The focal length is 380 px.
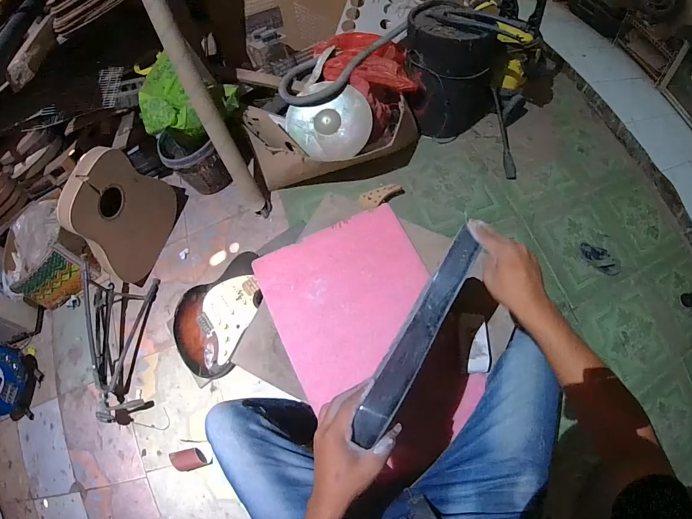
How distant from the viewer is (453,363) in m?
0.673

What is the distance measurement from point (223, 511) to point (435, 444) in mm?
778

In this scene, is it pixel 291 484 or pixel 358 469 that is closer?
pixel 358 469

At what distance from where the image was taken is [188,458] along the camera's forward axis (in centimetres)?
97.8

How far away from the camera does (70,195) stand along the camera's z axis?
2.832ft

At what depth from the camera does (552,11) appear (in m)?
1.648

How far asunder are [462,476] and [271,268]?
0.559 m

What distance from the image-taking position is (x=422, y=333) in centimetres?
46.1

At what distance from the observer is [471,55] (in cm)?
109.3

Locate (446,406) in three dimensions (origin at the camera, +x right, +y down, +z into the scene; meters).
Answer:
(0.186, 0.277, 0.650)

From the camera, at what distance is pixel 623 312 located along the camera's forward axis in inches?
41.91

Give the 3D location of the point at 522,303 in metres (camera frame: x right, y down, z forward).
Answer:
(0.220, 0.053, 0.431)

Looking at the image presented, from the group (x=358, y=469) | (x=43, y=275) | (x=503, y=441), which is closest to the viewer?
(x=358, y=469)

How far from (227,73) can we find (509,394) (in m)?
1.445

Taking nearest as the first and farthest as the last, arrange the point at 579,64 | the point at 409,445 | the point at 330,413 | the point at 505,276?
the point at 330,413 < the point at 505,276 < the point at 409,445 < the point at 579,64

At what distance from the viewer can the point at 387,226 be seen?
2.676 ft

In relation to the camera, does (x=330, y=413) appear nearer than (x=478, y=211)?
Yes

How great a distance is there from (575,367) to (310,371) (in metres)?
0.490

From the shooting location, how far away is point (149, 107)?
3.302ft

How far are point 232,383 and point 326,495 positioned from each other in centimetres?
83.7

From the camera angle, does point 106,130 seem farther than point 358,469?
Yes

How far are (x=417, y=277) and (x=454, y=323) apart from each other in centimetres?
12.4

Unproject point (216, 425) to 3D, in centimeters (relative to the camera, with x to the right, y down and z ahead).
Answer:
(-23.4, 28.6, 58.4)
